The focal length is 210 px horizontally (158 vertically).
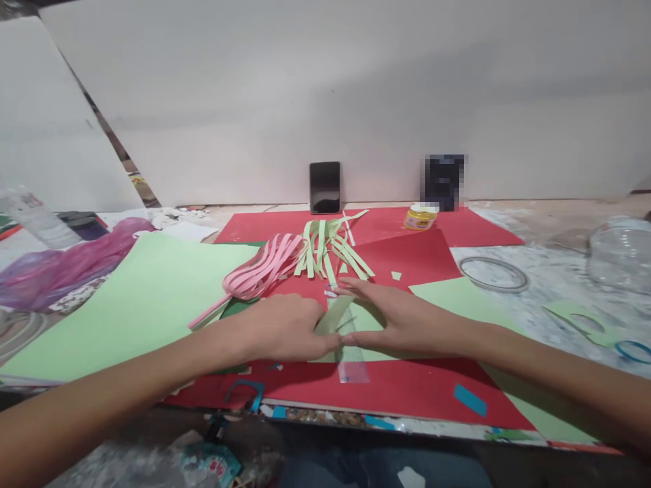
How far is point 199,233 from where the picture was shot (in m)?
0.471

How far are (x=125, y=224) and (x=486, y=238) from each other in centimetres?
73.1

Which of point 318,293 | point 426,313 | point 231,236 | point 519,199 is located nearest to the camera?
point 426,313

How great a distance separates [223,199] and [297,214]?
0.241 metres

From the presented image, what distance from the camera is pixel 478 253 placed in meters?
0.413

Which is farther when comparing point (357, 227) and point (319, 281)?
point (357, 227)

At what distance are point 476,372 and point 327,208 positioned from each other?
45.0cm

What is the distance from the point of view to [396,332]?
0.232 m

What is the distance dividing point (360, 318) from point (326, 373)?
3.61 inches

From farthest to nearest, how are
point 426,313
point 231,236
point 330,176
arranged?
point 330,176
point 231,236
point 426,313

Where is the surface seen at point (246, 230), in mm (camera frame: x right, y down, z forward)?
(-192, -45, 499)

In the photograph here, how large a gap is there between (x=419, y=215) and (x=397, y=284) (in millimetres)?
218

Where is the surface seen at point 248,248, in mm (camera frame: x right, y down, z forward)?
(-159, 13, 422)

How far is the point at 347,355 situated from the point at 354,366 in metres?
0.014

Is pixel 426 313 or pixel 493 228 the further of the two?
pixel 493 228

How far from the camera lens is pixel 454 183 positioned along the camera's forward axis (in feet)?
1.639

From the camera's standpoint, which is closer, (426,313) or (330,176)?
(426,313)

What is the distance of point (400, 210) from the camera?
555 millimetres

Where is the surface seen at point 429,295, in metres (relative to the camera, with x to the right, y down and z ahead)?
(0.143, 0.097, 0.324)

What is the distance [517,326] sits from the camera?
291mm

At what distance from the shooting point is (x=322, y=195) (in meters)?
0.536

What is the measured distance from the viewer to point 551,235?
46.7cm

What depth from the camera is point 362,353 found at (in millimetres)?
250
